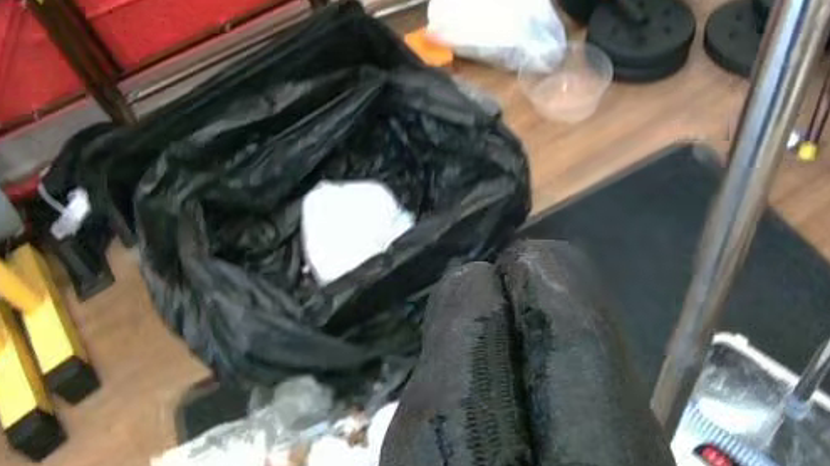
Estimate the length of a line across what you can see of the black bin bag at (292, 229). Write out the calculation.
Physical size ≈ 45.9 cm
Endpoints: (160, 311), (486, 110)
Size in the image = √((486 − 160)² + (311 − 110)²) = 383 px
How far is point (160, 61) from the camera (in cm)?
109.3
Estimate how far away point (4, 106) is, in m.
1.024
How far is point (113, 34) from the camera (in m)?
1.043
